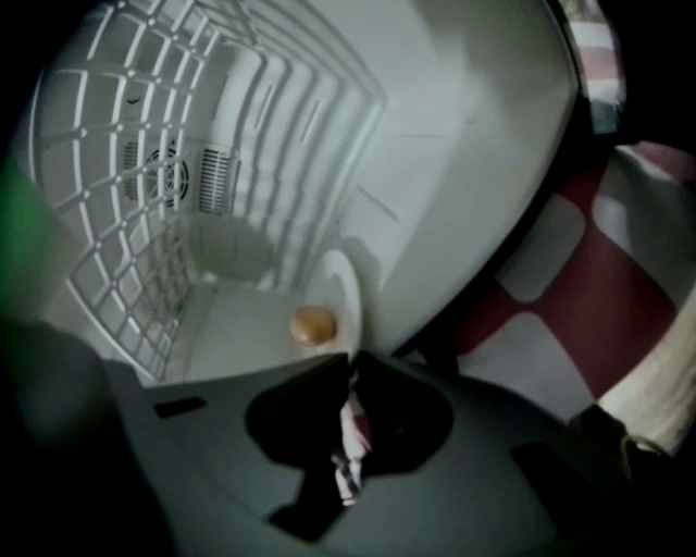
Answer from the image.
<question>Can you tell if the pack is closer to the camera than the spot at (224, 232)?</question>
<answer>Not found</answer>
<question>What's farther from the viewpoint: the spot at (460, 286) or the spot at (367, 134)?</question>
<answer>spot at (367, 134)</answer>
<question>Of the spot at (210, 334) and the egg, which has the smaller depth?</question>
<answer>egg</answer>
